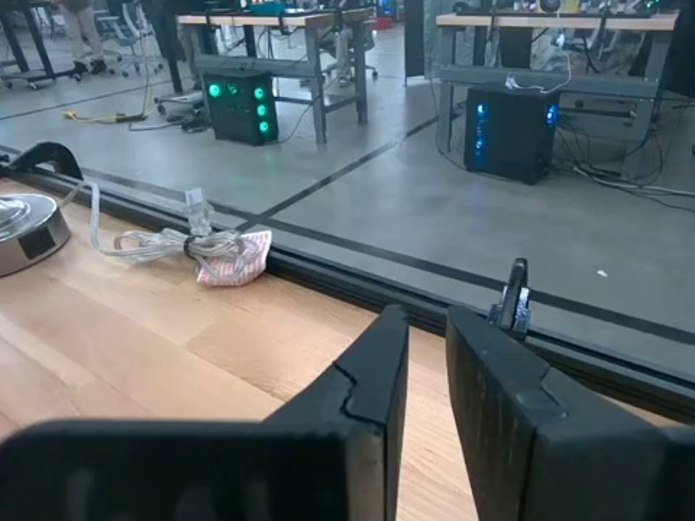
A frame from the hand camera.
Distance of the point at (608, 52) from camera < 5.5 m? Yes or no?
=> yes
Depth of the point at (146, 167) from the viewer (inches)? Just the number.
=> 113.1
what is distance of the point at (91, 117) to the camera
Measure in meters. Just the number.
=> 3.699
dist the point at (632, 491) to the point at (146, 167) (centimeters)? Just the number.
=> 313.1
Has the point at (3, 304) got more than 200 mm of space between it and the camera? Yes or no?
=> yes
